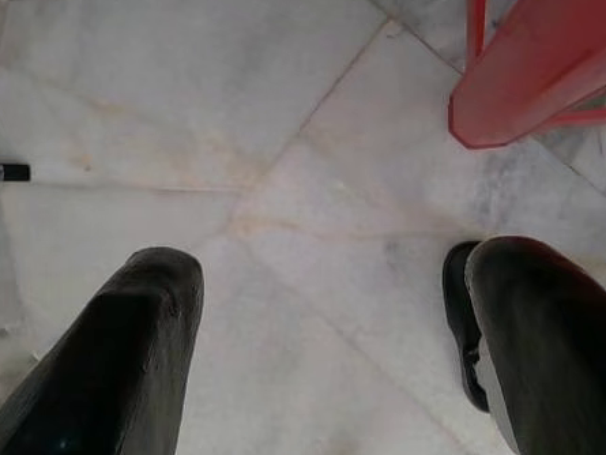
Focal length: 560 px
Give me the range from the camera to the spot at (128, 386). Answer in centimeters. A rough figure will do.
That's 6 centimeters.
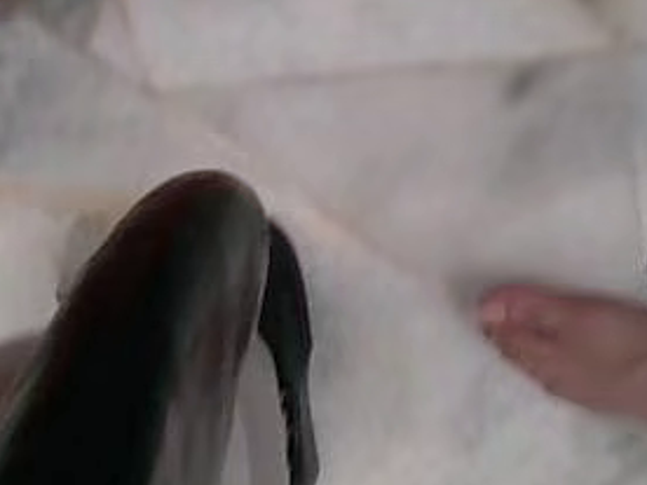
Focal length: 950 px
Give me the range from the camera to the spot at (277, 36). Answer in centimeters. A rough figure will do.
That's 64 centimeters.
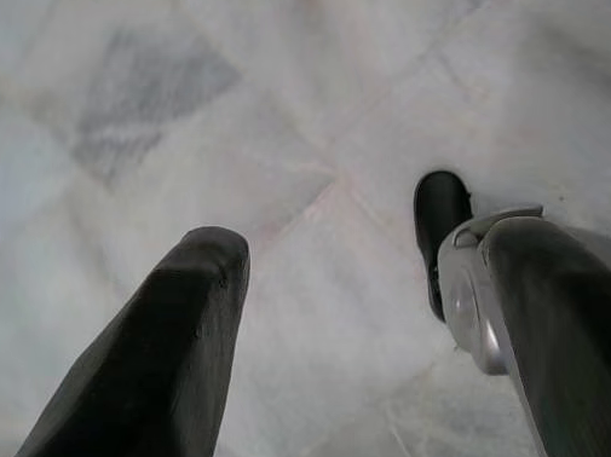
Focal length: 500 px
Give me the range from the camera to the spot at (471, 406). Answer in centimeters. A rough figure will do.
That's 63 centimeters.
